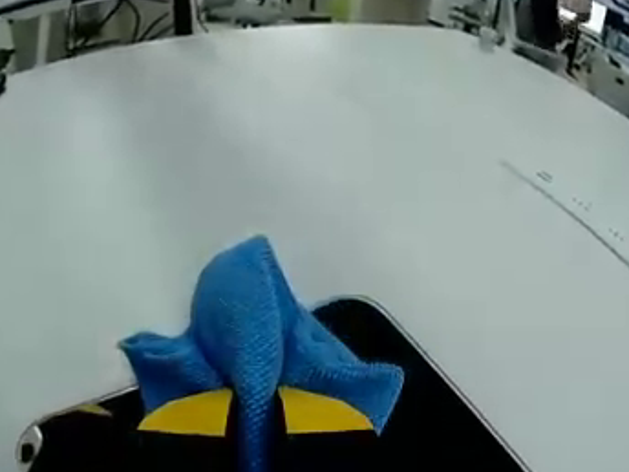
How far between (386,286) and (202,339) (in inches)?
3.78

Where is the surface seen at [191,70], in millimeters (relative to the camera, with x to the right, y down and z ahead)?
(-131, -184, 382)

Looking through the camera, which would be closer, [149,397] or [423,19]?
[149,397]

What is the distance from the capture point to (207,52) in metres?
0.44

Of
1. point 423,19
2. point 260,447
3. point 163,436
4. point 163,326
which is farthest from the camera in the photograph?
point 423,19

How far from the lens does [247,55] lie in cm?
43.7

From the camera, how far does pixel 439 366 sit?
14.9 cm

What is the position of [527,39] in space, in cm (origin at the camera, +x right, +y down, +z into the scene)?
(119.0, -98.8, 162.7)

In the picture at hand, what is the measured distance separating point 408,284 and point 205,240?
0.345 feet

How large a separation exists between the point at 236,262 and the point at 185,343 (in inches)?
1.36

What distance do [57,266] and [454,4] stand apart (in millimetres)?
4908

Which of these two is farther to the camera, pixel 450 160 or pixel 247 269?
pixel 450 160

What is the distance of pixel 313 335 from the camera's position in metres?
0.13

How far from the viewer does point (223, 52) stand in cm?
44.4

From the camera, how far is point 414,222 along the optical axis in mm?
227

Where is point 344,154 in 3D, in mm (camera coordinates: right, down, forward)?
(23, -58, 275)

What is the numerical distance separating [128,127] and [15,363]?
0.698 ft

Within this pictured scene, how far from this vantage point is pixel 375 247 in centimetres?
20.5

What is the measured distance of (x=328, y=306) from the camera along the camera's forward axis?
164mm

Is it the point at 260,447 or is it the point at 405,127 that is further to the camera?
the point at 405,127

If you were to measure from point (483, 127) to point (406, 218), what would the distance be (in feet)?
0.67

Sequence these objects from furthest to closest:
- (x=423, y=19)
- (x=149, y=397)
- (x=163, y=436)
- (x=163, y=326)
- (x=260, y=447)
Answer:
(x=423, y=19), (x=163, y=326), (x=149, y=397), (x=260, y=447), (x=163, y=436)

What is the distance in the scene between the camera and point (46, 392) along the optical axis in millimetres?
114
